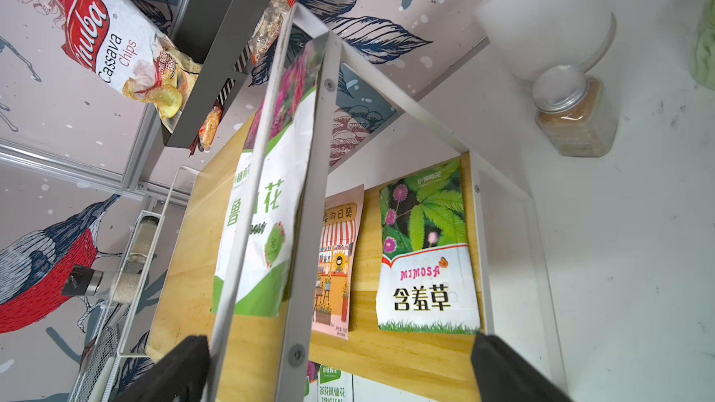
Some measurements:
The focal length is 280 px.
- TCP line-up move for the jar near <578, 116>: right: 22.9 centimeters and up: 2.6 centimeters
